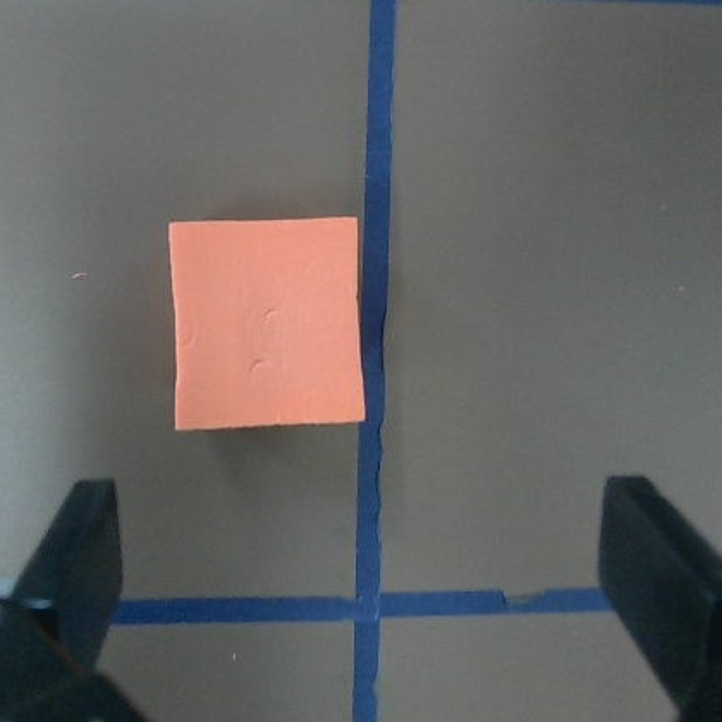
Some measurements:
Q1. What is the fingertip distance to the orange block?
A1. 88 mm

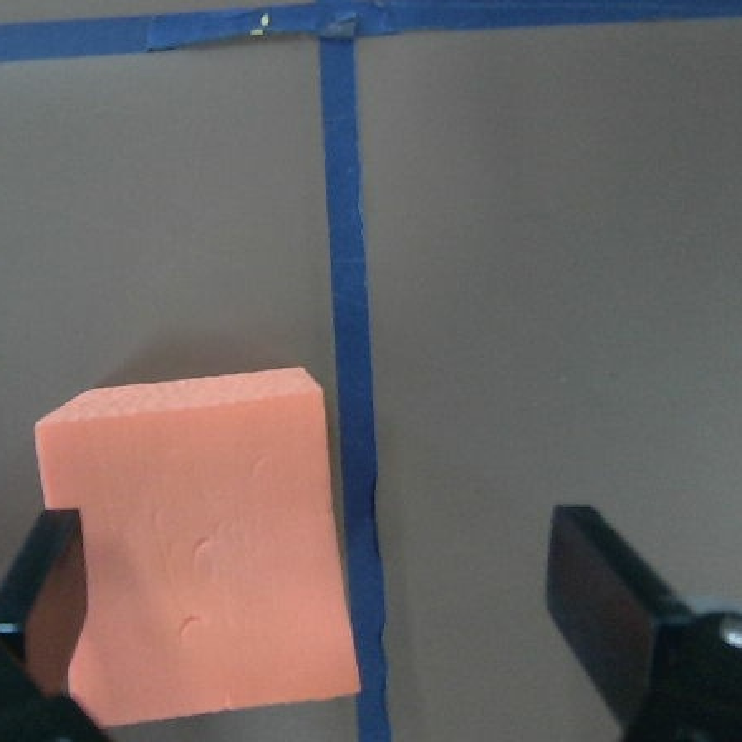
Q2. What is the fingertip distance to the orange block?
A2. 27 mm

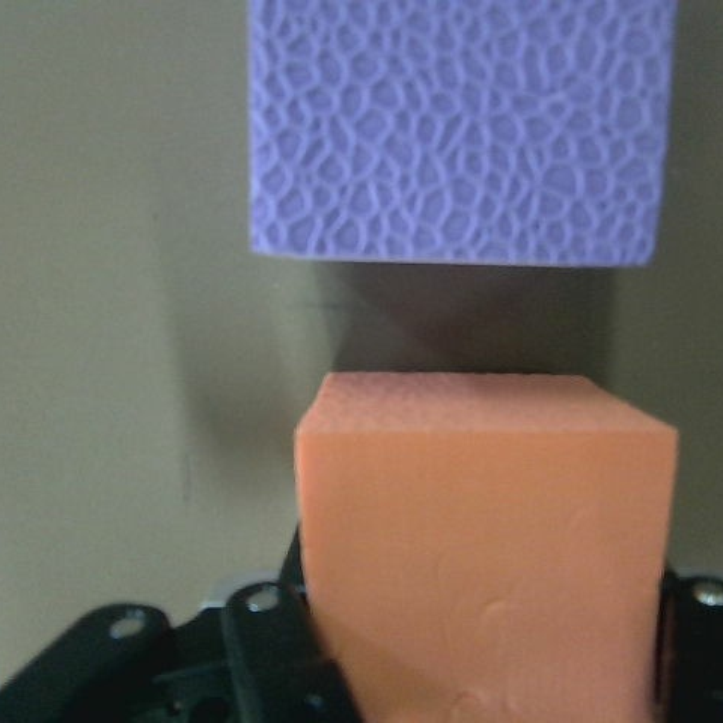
Q3. What is the fingertip distance to the orange block located at (487,511)?
A3. 57 mm

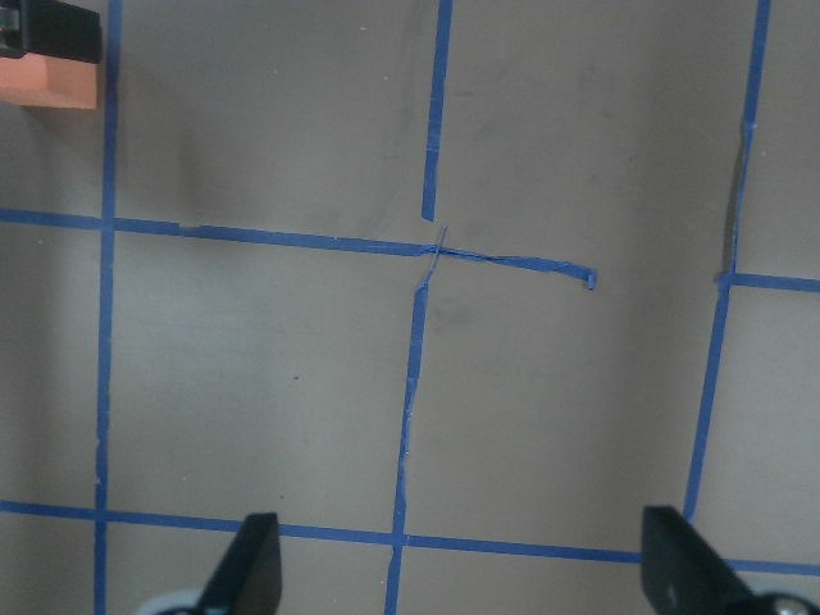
Q4. What is the fingertip distance to the orange block?
A4. 397 mm

